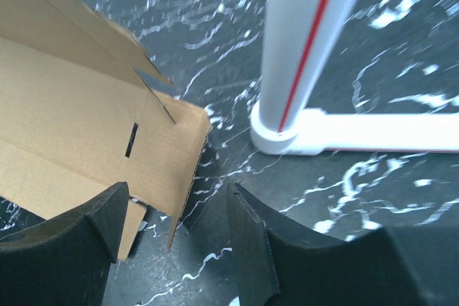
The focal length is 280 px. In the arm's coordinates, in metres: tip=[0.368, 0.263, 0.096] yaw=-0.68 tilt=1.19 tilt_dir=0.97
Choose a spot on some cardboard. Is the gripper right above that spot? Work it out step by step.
Cardboard: pixel (29, 62)
Where the gripper would land: (197, 206)
Error right in the image ≈ -0.140 m
Error up in the image ≈ 0.124 m
Image right, in the arm's axes = (cos(yaw), sin(yaw)) = (cos(-0.68), sin(-0.68)) = (0.778, -0.629)
Image up, in the arm's axes = (-sin(yaw), cos(yaw)) = (0.629, 0.778)
Move = error right * image right + error up * image up = -0.140 * (0.778, -0.629) + 0.124 * (0.629, 0.778) = (-0.031, 0.185) m
Target = tip + move = (0.368, 0.263) + (-0.031, 0.185) = (0.337, 0.448) m
Length of the move = sqrt((-0.031)^2 + 0.185^2) = 0.188 m
Lined up (within 0.02 m)? 0.188 >= 0.02, so no
